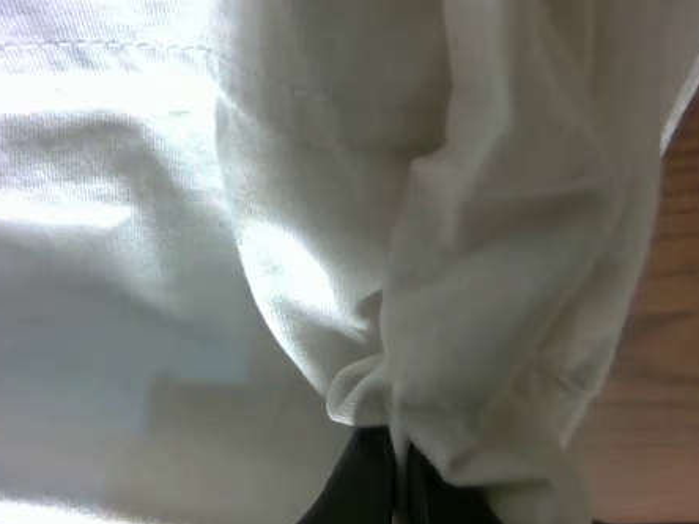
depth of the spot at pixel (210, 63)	0.092 m
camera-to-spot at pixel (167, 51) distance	0.092 m
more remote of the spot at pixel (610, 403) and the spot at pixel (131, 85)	The spot at pixel (610, 403)
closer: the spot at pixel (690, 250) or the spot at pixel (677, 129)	The spot at pixel (677, 129)
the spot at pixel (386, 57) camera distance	0.091 m
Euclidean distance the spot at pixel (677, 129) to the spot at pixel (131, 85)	0.107 m
